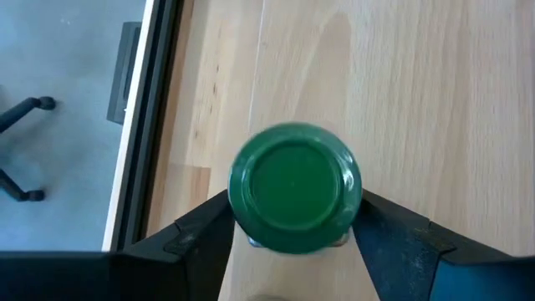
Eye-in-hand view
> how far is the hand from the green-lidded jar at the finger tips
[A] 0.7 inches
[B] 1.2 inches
[B]
